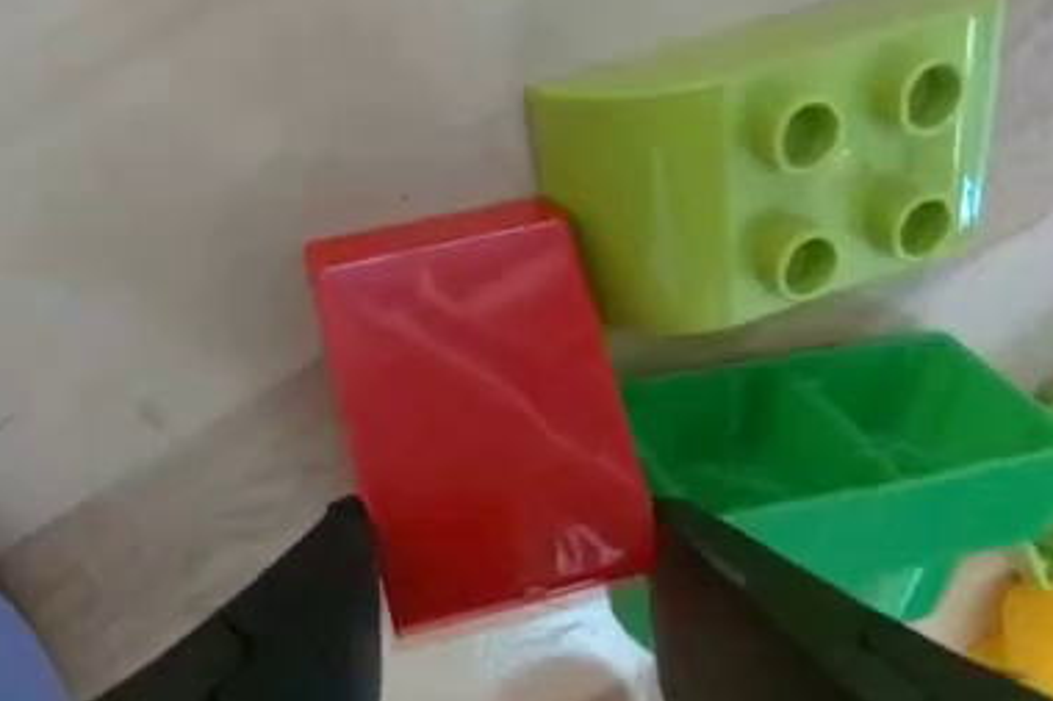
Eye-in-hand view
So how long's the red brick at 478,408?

45 mm

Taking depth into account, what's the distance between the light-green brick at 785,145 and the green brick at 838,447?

46 mm

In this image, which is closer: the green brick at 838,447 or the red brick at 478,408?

The red brick

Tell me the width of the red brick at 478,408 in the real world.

31 mm

